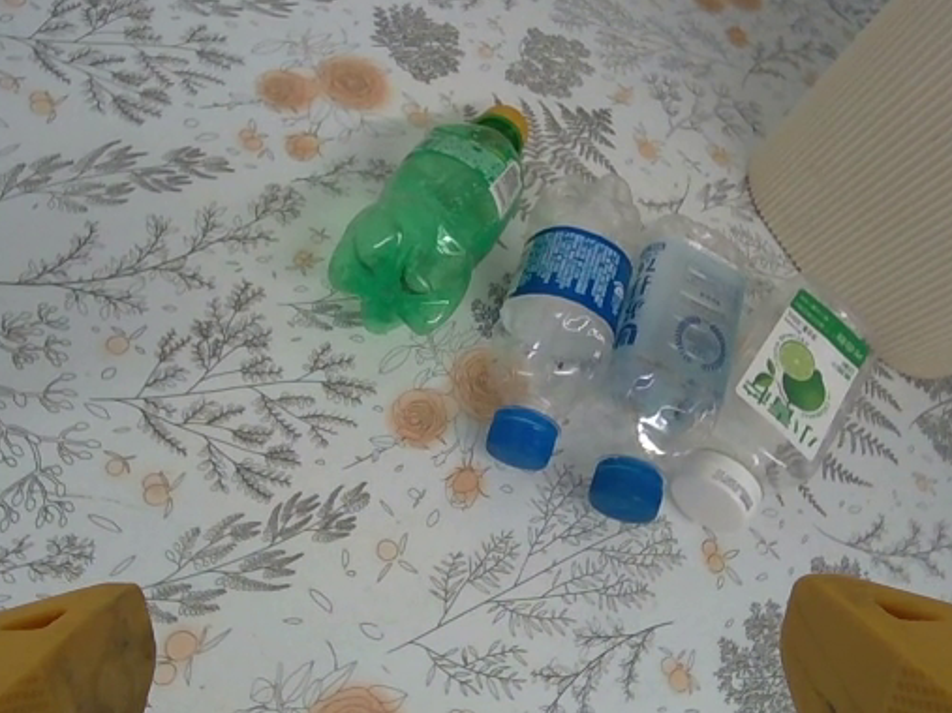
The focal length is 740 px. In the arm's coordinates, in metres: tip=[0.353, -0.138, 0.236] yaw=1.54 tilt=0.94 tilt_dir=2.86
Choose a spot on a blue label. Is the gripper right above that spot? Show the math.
Blue label: at (569, 265)
Going straight down, the gripper lands at: (287, 675)
Gap right in the image ≈ 0.112 m
Gap up in the image ≈ 0.176 m
Image right, in the arm's axes = (cos(yaw), sin(yaw)) = (cos(1.54), sin(1.54)) = (0.031, 1.000)
Image up, in the arm's axes = (-sin(yaw), cos(yaw)) = (-1.000, 0.031)
Move = gap right × image right + gap up × image up = 0.112 × (0.031, 1.000) + 0.176 × (-1.000, 0.031) = (-0.173, 0.117) m
Goal = tip + move = (0.353, -0.138) + (-0.173, 0.117) = (0.180, -0.021) m
Length of the move = √((-0.173)² + 0.117²) = 0.209 m
Lined up (within 0.02 m)? 0.209 ≥ 0.02, so no
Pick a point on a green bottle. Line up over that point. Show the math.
Green bottle: at (408, 256)
Going straight down, the gripper lands at: (287, 675)
Gap right in the image ≈ 0.031 m
Gap up in the image ≈ 0.161 m
Image right, in the arm's axes = (cos(yaw), sin(yaw)) = (cos(1.54), sin(1.54)) = (0.031, 1.000)
Image up, in the arm's axes = (-sin(yaw), cos(yaw)) = (-1.000, 0.031)
Move = gap right × image right + gap up × image up = 0.031 × (0.031, 1.000) + 0.161 × (-1.000, 0.031) = (-0.160, 0.036) m
Goal = tip + move = (0.353, -0.138) + (-0.160, 0.036) = (0.193, -0.102) m
Length of the move = √((-0.160)² + 0.036²) = 0.164 m
Already lined up (within 0.02 m)? 0.164 ≥ 0.02, so no
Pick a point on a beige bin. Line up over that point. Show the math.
Beige bin: at (907, 182)
Going straight down, the gripper lands at: (287, 675)
Gap right in the image ≈ 0.307 m
Gap up in the image ≈ 0.244 m
Image right, in the arm's axes = (cos(yaw), sin(yaw)) = (cos(1.54), sin(1.54)) = (0.031, 1.000)
Image up, in the arm's axes = (-sin(yaw), cos(yaw)) = (-1.000, 0.031)
Move = gap right × image right + gap up × image up = 0.307 × (0.031, 1.000) + 0.244 × (-1.000, 0.031) = (-0.234, 0.315) m
Goal = tip + move = (0.353, -0.138) + (-0.234, 0.315) = (0.119, 0.177) m
Length of the move = √((-0.234)² + 0.315²) = 0.392 m
Already lined up (within 0.02 m)? 0.392 ≥ 0.02, so no
